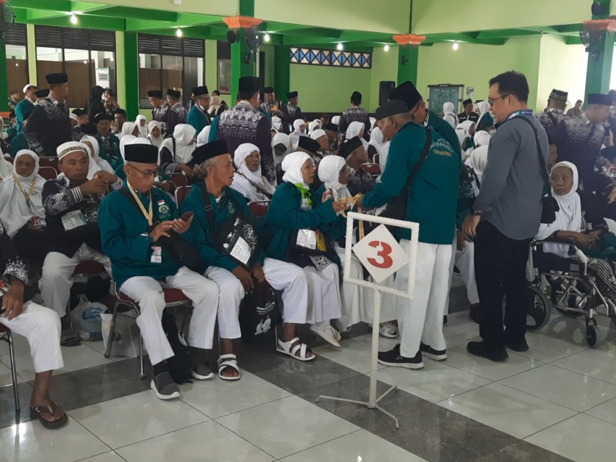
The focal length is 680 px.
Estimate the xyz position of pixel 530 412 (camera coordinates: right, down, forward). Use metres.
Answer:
(1.12, 0.91, 3.45)

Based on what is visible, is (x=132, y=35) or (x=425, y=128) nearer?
(x=425, y=128)

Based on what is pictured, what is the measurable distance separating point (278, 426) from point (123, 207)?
55.9 inches

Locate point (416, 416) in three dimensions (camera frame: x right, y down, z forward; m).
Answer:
(0.53, 0.91, 3.36)

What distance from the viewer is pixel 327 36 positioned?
17.7 m

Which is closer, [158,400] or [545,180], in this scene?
[158,400]

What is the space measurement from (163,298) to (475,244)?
1926mm

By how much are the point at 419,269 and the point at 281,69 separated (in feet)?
59.0

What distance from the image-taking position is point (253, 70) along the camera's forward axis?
12554 millimetres

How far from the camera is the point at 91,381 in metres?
3.65

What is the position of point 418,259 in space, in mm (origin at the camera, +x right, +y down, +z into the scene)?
(620, 161, 3860)

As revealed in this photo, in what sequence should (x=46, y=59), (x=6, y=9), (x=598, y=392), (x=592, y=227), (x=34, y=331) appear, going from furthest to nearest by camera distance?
1. (x=46, y=59)
2. (x=6, y=9)
3. (x=592, y=227)
4. (x=598, y=392)
5. (x=34, y=331)

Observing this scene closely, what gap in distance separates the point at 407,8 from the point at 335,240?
11.8m

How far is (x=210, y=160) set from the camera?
3862mm

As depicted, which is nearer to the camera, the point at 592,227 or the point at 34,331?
the point at 34,331

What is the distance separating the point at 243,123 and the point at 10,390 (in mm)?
3111

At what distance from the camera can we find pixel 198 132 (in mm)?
7914

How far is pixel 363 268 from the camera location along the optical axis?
15.2 ft

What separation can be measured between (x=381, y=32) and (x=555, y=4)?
12.4ft

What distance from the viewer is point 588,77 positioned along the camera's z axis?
41.1ft

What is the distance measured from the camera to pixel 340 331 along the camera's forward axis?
4536 millimetres

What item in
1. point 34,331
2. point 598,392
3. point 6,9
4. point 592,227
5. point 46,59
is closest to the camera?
point 34,331

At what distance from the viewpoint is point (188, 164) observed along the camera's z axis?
6.78m
